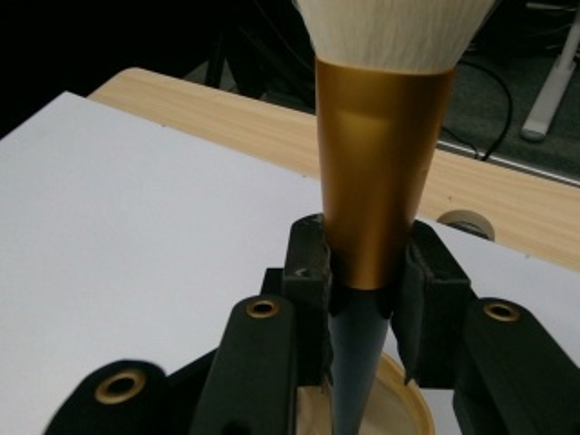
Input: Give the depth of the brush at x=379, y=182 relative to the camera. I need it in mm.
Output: 69 millimeters
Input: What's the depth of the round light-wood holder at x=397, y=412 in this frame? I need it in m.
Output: 0.227 meters
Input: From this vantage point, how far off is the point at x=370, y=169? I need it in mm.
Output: 67 millimeters
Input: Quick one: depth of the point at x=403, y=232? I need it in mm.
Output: 80 millimeters
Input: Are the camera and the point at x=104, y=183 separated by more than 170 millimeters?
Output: yes
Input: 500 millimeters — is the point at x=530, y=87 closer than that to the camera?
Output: no
